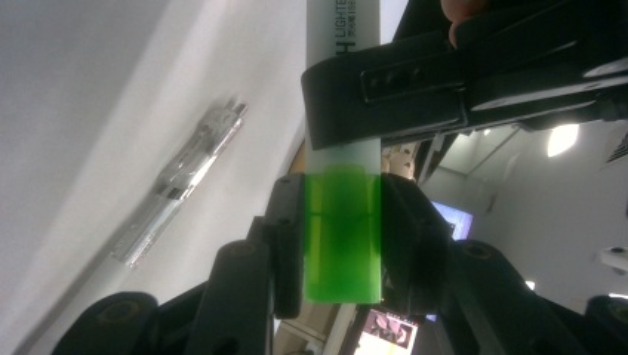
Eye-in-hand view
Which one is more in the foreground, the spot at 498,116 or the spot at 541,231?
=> The spot at 498,116
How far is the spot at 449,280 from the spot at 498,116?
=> 7.0 cm
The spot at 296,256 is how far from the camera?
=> 6.8 cm
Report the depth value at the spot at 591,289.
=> 253.3 cm
